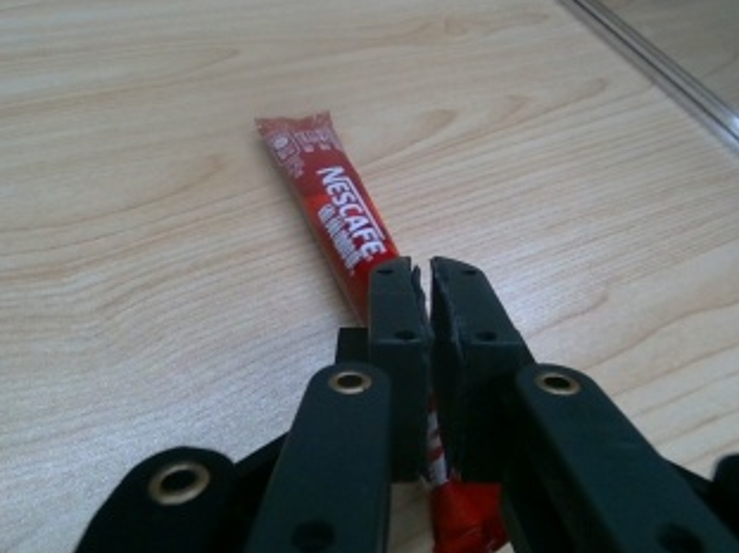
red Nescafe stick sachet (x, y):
(336, 219)
